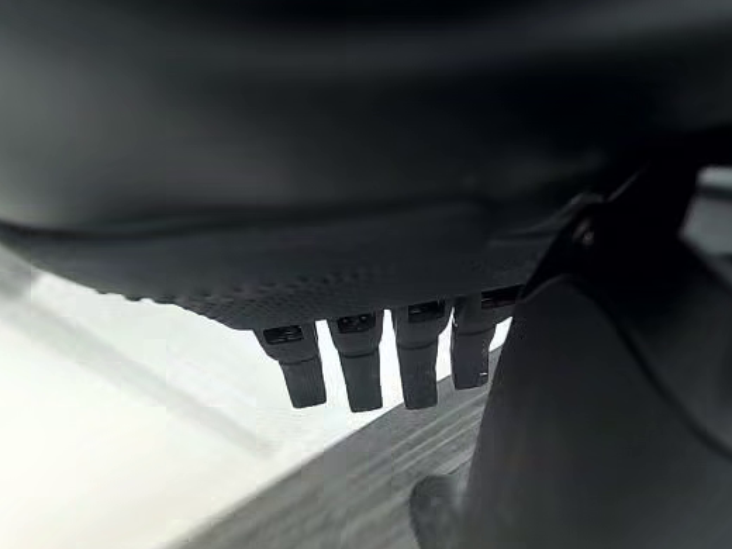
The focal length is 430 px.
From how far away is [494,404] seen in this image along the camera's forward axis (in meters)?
0.07

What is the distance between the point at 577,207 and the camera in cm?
6.2

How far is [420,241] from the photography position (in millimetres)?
69

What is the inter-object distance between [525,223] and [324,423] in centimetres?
62.7

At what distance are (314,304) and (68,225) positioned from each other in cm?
4.2

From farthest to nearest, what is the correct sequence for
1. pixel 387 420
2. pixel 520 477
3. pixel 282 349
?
pixel 387 420, pixel 282 349, pixel 520 477

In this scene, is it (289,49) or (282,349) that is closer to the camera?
(289,49)

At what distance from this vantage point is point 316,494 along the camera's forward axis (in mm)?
612

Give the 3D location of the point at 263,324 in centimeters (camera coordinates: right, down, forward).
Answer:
(-2.2, 1.1, 9.1)

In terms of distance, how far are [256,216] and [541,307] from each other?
0.143 ft

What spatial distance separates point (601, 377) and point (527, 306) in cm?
1.5

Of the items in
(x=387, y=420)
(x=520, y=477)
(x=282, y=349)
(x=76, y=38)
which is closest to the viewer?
(x=76, y=38)

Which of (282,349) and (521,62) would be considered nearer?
(521,62)

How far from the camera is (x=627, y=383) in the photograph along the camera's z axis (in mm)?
51

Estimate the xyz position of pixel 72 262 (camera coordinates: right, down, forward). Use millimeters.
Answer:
(-45, -2, 67)

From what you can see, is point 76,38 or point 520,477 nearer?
point 76,38

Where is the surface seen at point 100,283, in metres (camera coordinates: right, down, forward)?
(-0.044, 0.002, 0.072)

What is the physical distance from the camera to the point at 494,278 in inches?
3.15

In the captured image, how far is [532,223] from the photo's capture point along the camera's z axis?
65 mm

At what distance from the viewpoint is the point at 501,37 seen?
49 millimetres

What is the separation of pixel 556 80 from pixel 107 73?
51mm

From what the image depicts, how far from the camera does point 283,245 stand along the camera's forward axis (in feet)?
0.22
